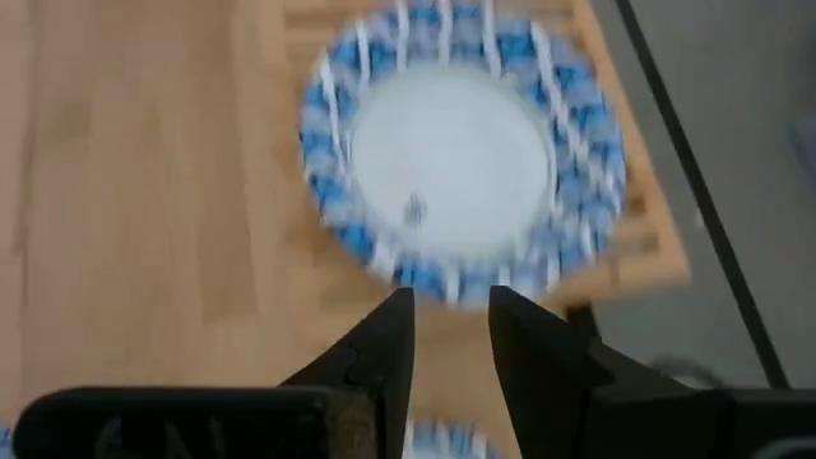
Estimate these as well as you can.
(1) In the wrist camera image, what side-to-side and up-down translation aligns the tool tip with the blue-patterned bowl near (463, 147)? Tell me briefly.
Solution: Translate 2.0 centimeters right and 1.9 centimeters up.
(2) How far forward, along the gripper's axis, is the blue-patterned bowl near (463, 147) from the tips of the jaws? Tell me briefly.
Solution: Around 14.0 centimeters forward.
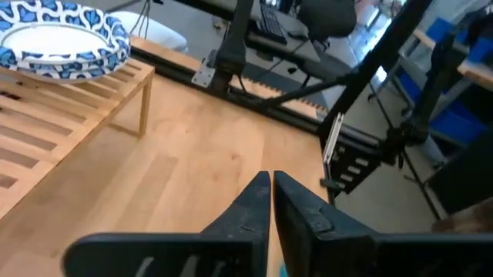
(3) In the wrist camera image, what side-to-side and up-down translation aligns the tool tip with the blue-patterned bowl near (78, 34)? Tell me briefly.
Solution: Translate 28.4 centimeters left and 8.1 centimeters up.
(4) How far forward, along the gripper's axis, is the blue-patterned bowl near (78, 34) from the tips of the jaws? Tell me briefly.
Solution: Around 33.1 centimeters forward.
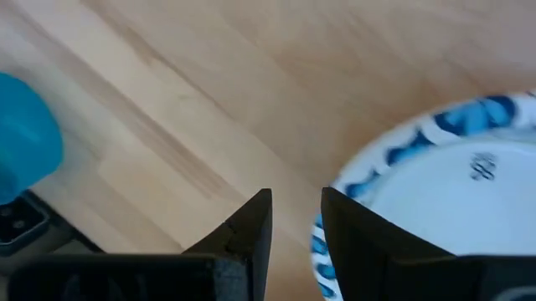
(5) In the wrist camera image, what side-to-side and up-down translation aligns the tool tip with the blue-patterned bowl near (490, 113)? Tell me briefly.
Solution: Translate 7.5 centimeters right and 3.3 centimeters up.
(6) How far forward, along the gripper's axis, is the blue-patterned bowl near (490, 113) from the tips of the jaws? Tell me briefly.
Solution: Around 0.7 centimeters forward.
